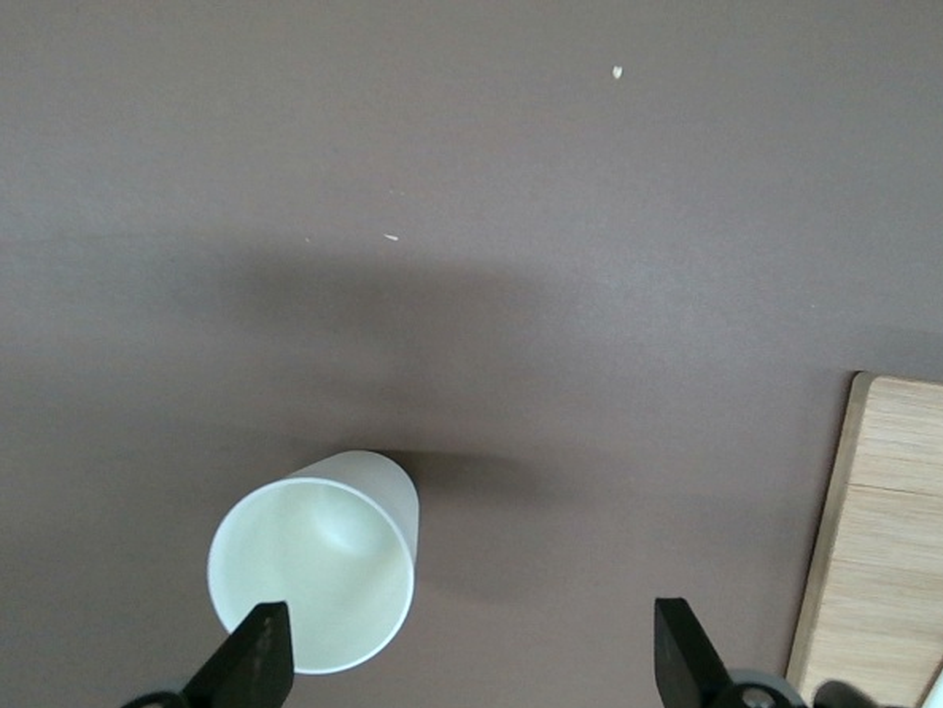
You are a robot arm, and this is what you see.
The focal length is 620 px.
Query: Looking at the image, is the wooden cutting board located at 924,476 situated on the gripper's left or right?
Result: Should be right.
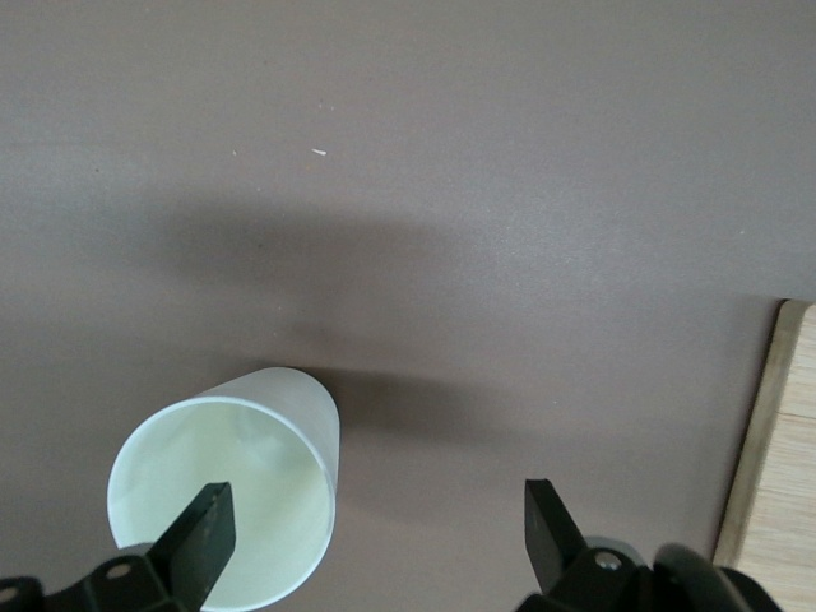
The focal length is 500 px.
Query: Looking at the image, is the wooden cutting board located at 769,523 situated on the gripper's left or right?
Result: Should be right.
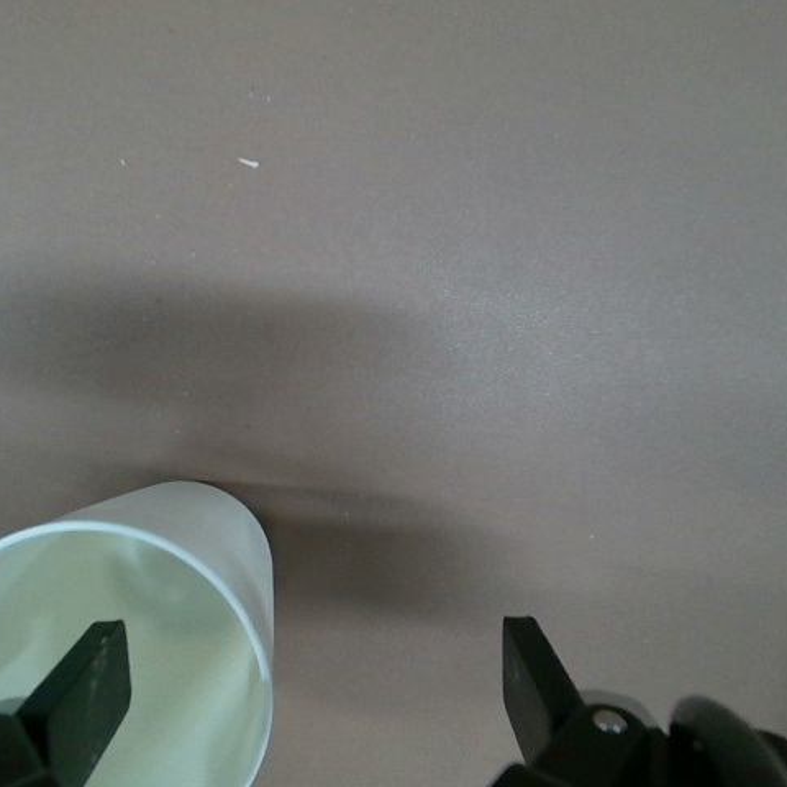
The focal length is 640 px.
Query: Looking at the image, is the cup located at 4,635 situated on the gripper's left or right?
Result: Should be left.
